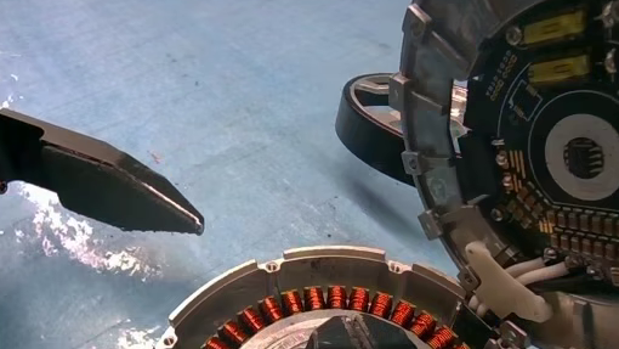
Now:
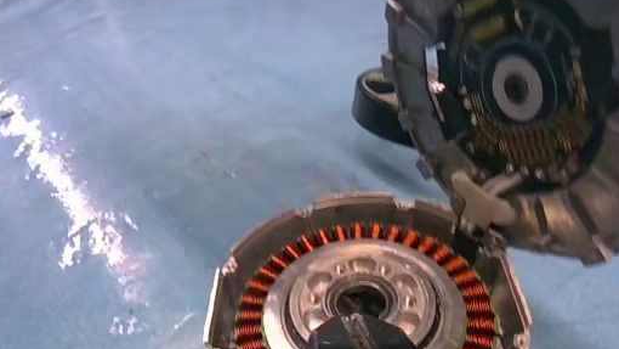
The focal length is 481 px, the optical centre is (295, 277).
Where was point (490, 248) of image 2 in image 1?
[507, 342]
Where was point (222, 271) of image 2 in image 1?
[156, 348]
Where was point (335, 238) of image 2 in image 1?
[308, 306]
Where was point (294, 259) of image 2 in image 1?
[254, 332]
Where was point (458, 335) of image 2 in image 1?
out of view
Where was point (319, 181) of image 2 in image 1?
[290, 206]
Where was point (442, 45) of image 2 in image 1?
[478, 77]
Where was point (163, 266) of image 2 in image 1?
[88, 305]
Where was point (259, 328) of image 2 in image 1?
out of view
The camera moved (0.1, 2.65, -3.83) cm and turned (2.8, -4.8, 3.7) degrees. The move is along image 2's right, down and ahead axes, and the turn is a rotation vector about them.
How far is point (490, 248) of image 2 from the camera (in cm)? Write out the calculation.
In image 1: (507, 342)
Lens distortion: small
Without the rotation = (507, 342) rotated by (-2.8, 4.8, -3.7) degrees = (564, 354)
Parallax in y = 354 - 248 = 106 px
Pixels from centre = 354 - 277 = 77 px
Depth = (focal length * move down - pixels from centre * move ahead) / parallax = (481 * 2.65 - 77 * (-3.83)) / 106 = (1274.65 - (-294.91)) / 106 = 1569.56 / 106 = 14.8 cm
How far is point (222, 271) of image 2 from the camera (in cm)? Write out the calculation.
In image 1: (156, 348)
Lens distortion: small
Without the rotation = (156, 348) rotated by (-2.8, 4.8, -3.7) degrees = (203, 378)
Parallax in y = 378 - 271 = 107 px
Pixels from centre = 378 - 277 = 101 px
Depth = (focal length * move down - pixels from centre * move ahead) / parallax = (481 * 2.65 - 101 * (-3.83)) / 107 = (1274.65 - (-386.83)) / 107 = 1661.48 / 107 = 15.5 cm
